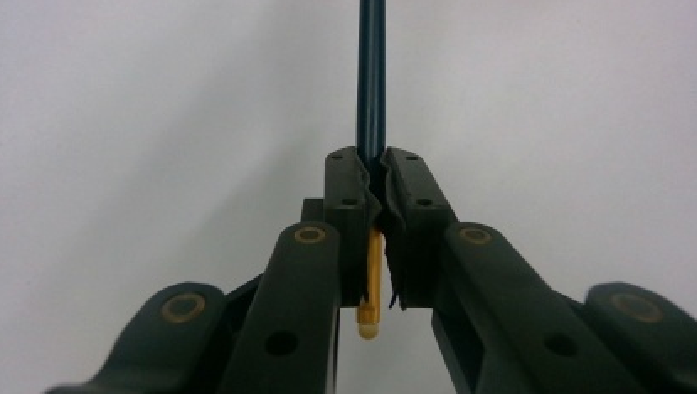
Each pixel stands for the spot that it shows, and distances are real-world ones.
Measured point to point, point (670, 308) and point (391, 362) are 10.6 cm apart.
Measured point to point, point (569, 115) and point (606, 275) are 6.9 cm apart.
Measured point to point, point (354, 206) and point (502, 15) are 11.7 cm apart.
In this image, the depth of point (416, 79) is roughly 14.6 cm.
The camera is separated from point (502, 15) by 14.8 cm.
Seen from the camera, point (354, 206) lies at a depth of 8.3 cm.
The distance from the camera to point (391, 362) is 14.8 cm.
In terms of distance to the camera, between point (606, 275) and point (670, 308) the larger belongs to point (606, 275).
